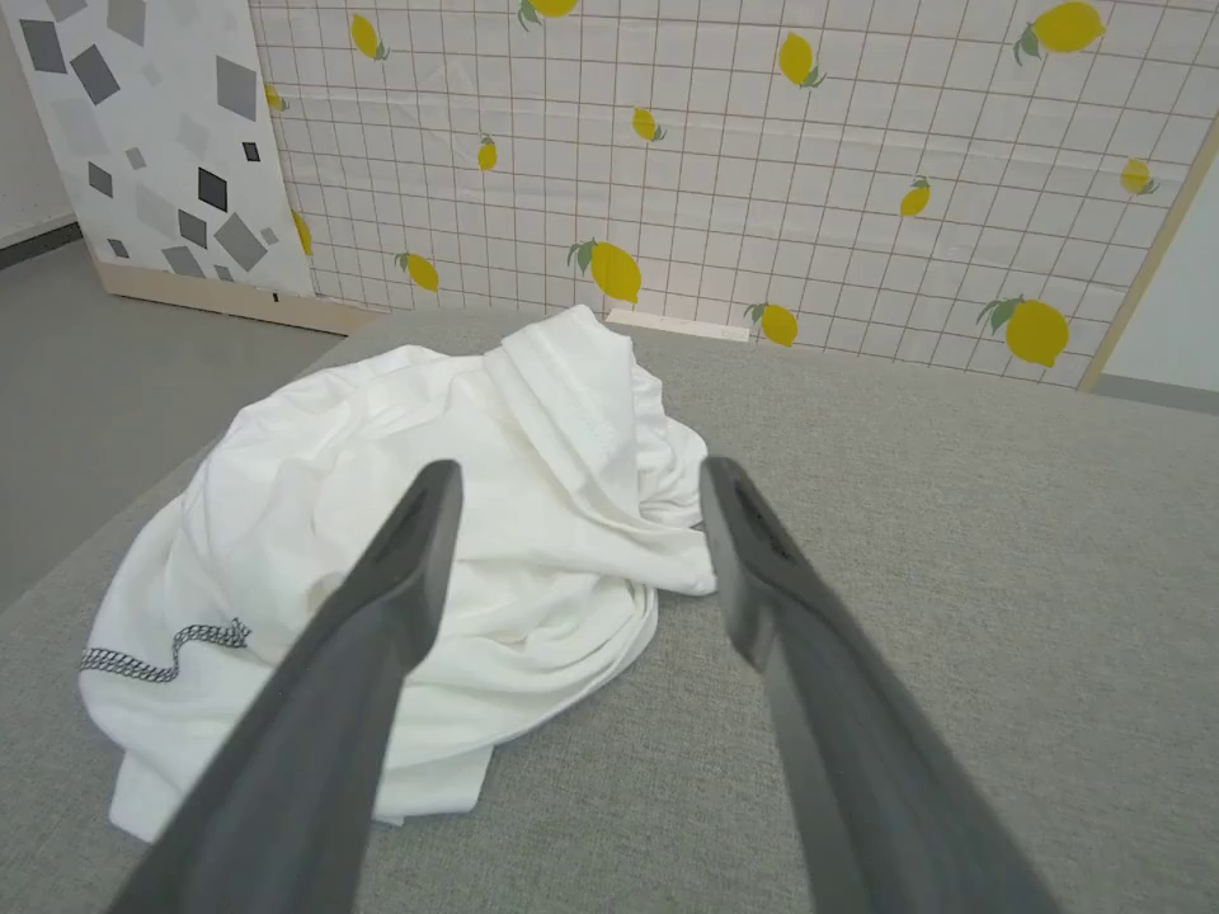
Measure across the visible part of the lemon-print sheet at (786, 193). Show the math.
True size ≈ 124.8 cm
Endpoints: (290, 193), (1179, 193)
Size in the image = 1179 - 290 = 889 px
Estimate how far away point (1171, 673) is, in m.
0.22
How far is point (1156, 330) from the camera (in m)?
0.94
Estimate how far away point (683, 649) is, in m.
0.23
